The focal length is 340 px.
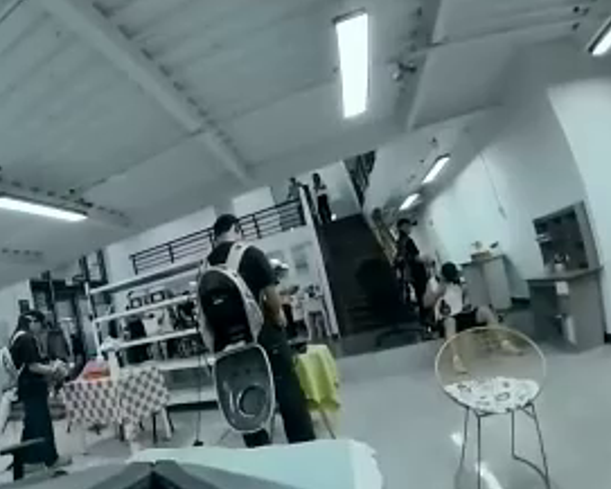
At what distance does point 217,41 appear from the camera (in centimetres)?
222.3

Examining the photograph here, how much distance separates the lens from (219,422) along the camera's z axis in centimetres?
326.1

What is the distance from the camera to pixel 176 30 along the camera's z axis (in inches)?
77.25

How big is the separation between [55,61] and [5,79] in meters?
0.360

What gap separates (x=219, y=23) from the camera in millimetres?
2075

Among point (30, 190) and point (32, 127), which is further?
point (30, 190)

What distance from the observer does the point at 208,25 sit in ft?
6.724

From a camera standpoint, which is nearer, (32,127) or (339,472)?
(339,472)

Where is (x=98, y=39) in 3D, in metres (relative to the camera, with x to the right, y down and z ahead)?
(-0.999, -1.180, 1.514)

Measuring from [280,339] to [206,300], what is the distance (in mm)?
465

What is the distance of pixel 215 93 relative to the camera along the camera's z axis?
2.779 m

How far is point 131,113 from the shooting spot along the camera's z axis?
2544mm

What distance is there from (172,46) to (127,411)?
9.445ft

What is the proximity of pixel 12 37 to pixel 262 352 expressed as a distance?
90.15 inches

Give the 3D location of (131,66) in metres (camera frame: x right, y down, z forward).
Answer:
(-0.955, -1.142, 1.825)

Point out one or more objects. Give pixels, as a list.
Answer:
- pillow (273, 465)

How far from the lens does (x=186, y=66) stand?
2315mm
